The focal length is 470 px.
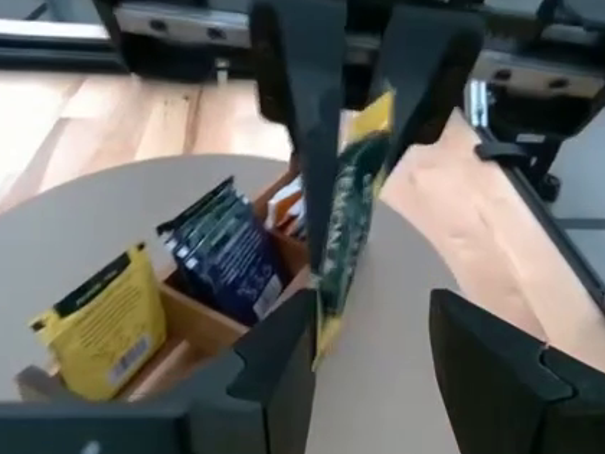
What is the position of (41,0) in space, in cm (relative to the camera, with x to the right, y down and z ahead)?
(-161.6, -140.4, 299.7)

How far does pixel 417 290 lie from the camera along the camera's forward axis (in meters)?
0.35

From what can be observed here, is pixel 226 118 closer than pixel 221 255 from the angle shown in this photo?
No

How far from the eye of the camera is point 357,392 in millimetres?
280

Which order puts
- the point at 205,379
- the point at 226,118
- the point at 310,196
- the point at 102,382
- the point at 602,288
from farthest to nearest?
the point at 226,118 > the point at 602,288 > the point at 102,382 > the point at 310,196 > the point at 205,379

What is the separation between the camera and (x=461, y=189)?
46.2 cm

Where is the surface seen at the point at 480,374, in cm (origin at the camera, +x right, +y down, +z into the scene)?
(3.0, 2.4, 7.5)

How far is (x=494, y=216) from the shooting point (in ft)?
1.41

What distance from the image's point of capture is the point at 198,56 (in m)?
0.19

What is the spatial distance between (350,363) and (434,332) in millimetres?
209

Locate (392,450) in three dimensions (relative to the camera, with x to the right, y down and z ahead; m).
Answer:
(0.050, 0.124, 0.253)

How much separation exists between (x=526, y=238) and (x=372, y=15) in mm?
321

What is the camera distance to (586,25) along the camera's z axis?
14.0 centimetres

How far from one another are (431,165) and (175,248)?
12.70 inches

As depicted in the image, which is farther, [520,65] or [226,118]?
[226,118]

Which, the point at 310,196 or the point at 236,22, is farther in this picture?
the point at 236,22

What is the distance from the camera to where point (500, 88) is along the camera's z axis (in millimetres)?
187

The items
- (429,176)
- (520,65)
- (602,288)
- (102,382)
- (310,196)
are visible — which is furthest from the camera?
(429,176)

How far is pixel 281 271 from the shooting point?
1.028 feet

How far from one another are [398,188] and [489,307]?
16.0 centimetres

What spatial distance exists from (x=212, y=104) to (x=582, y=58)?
464 mm

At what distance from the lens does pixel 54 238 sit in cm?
37.1

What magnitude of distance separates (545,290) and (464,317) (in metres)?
0.32
